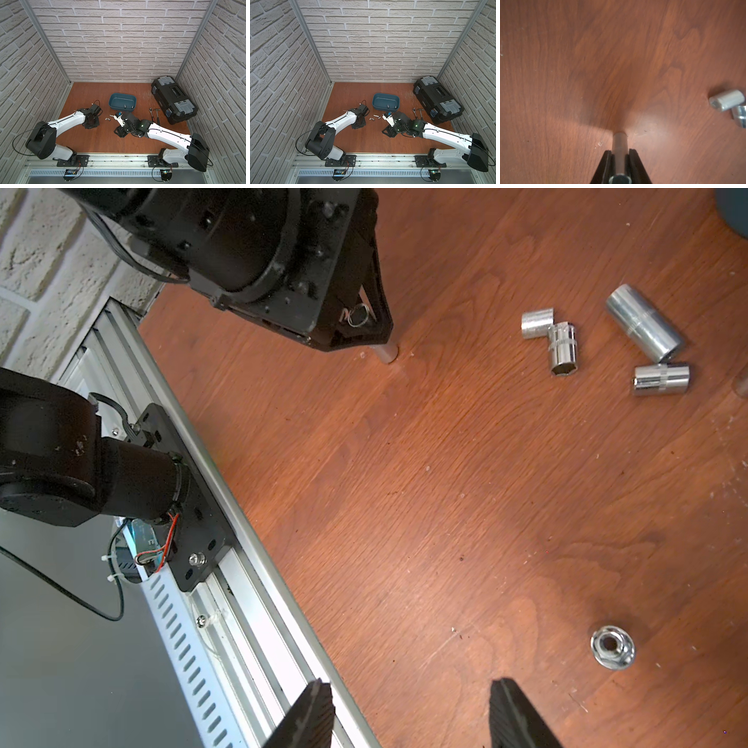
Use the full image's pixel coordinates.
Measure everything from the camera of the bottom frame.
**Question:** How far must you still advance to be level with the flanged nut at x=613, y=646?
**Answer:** 7.1 centimeters

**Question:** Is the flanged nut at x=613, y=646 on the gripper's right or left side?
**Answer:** right

